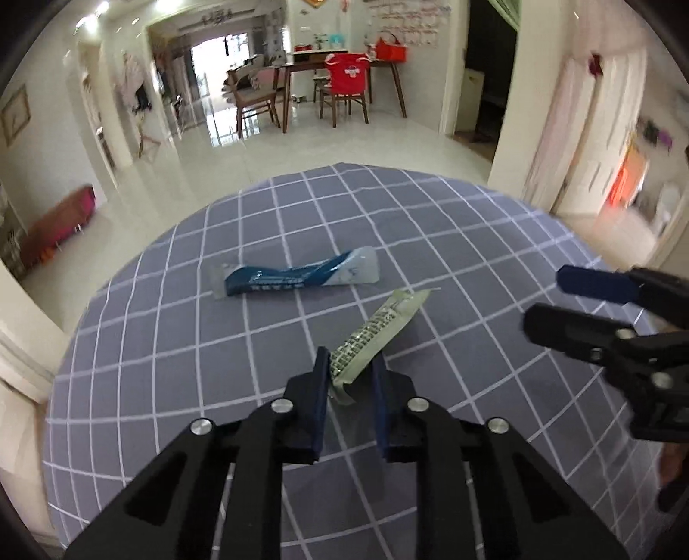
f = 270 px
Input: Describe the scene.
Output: A black gripper is reaching over a grey table with a white grid pattern, with a pale green packet at its jaws and a blue and white packet lying beyond. Another black gripper is at the right. Behind the table is a bright home interior with a shiny floor, a desk and chairs.
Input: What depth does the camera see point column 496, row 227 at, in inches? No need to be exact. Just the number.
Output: 8
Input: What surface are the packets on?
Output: A grey table with white grid lines
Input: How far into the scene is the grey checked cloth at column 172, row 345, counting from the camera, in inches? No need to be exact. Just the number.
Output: 5
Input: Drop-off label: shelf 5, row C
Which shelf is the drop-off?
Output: The drop-off is shelf 5.
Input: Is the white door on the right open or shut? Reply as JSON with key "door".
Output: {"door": "open"}
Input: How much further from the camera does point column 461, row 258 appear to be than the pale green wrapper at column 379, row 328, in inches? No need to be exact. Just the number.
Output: 2
